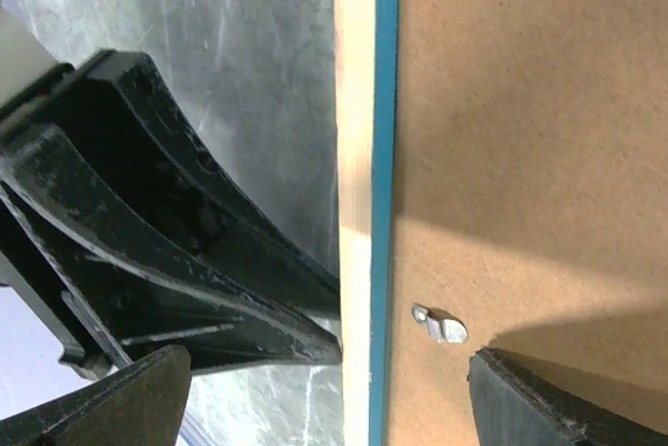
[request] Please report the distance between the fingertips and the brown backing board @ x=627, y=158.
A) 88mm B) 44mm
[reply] A
